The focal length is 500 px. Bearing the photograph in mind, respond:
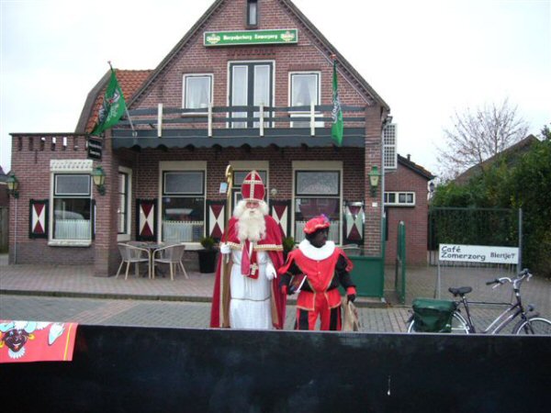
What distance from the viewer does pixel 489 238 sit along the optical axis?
422 inches

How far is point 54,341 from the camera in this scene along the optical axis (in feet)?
10.3

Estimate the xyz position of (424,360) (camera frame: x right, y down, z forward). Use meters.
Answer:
(0.90, 0.93, 3.00)

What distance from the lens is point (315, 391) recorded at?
3.06m

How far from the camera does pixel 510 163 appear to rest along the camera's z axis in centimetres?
2366

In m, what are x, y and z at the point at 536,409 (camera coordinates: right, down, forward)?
(1.56, 1.21, 2.96)

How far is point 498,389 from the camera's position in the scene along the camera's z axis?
2973 millimetres

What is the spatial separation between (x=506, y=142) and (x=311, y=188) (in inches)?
771

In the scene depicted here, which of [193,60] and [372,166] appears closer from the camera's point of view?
[372,166]

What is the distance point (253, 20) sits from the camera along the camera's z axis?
559 inches

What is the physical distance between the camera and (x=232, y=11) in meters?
14.2

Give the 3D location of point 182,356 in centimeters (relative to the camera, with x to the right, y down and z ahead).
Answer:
(-59, 94, 312)

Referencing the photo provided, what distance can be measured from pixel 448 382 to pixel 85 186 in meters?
13.7

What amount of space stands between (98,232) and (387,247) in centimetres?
1015

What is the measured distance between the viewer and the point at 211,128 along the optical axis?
12.2 metres

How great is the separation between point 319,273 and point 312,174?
9.31 m

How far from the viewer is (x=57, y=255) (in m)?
14.9

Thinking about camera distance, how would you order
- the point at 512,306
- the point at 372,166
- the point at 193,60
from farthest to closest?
the point at 193,60 > the point at 372,166 > the point at 512,306

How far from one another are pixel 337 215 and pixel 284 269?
9059 mm

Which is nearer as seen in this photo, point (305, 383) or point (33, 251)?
point (305, 383)

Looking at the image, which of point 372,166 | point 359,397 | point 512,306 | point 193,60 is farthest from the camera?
point 193,60

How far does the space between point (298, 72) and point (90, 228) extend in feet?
25.1

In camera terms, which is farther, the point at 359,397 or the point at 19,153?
the point at 19,153
